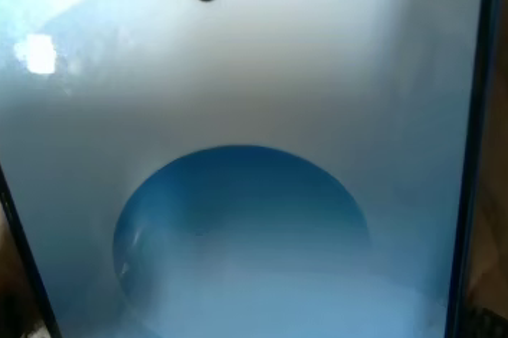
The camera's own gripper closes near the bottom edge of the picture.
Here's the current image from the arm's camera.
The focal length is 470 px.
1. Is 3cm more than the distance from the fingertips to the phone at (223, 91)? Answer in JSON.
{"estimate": false}
